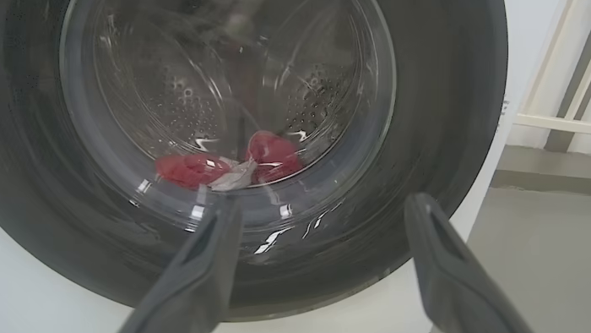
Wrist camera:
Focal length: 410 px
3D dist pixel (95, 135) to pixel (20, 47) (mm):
104
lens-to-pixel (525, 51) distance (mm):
403
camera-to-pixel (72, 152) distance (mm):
400
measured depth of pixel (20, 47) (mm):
348
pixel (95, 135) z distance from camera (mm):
422
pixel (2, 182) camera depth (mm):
376
